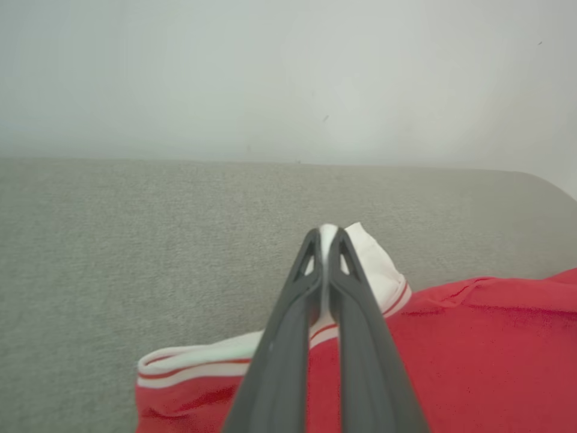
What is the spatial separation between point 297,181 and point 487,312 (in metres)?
0.223

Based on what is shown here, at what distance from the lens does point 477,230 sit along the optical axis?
31.9 centimetres

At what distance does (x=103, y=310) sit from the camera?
0.179 meters

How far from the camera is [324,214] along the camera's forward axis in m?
0.286

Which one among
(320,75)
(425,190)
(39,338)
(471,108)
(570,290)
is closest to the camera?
(39,338)

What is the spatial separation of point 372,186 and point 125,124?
0.339m

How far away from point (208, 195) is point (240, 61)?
22.5 centimetres

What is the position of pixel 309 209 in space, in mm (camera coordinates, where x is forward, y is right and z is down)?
(288, 22, -7)

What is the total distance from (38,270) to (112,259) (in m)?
0.040

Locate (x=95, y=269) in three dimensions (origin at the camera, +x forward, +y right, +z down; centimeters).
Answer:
(19.8, -12.3, 3.4)

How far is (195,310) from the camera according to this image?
7.36 inches

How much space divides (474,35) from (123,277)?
593 millimetres

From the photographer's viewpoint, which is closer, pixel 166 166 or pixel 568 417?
pixel 568 417

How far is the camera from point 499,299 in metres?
0.222

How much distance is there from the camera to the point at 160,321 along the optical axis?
0.179 m

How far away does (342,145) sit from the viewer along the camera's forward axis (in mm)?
533

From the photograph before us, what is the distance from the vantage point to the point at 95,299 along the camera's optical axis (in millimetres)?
183

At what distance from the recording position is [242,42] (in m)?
0.390

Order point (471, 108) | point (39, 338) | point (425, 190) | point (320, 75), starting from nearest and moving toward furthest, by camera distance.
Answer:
point (39, 338)
point (425, 190)
point (320, 75)
point (471, 108)

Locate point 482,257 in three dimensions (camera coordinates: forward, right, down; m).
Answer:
(0.282, 0.202, 0.042)

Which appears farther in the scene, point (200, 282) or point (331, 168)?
point (331, 168)

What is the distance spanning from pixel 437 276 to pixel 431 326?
0.191 ft

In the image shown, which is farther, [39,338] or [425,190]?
[425,190]
